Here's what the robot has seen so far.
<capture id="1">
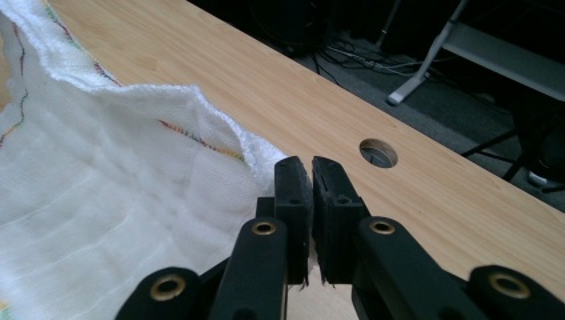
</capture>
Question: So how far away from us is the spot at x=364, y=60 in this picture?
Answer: 1919 mm

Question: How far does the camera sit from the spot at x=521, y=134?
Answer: 949 mm

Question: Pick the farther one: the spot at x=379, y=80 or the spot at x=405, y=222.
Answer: The spot at x=379, y=80

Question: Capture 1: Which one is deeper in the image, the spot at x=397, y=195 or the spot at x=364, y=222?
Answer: The spot at x=397, y=195

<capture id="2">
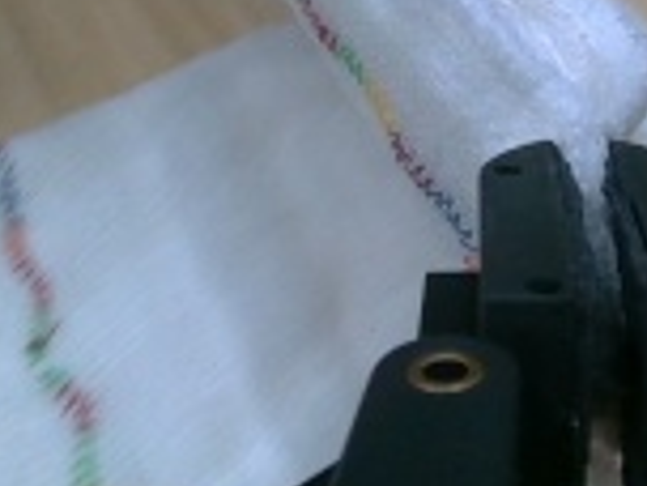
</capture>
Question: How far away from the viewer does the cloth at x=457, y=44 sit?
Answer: 108 mm

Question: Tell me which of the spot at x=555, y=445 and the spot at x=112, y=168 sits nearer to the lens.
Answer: The spot at x=555, y=445

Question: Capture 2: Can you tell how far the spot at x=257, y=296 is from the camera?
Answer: 198 mm

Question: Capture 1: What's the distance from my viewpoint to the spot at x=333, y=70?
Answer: 1799 mm

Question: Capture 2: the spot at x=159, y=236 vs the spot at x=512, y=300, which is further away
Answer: The spot at x=159, y=236

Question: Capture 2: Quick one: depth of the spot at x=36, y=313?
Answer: 204 mm

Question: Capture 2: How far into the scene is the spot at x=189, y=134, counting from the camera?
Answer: 221 mm

